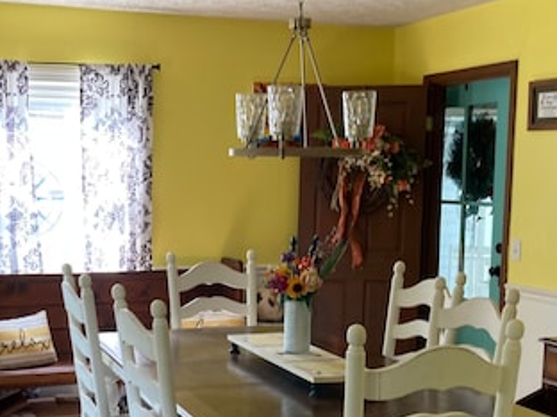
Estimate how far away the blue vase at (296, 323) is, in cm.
328.0
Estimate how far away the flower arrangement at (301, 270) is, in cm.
321.1
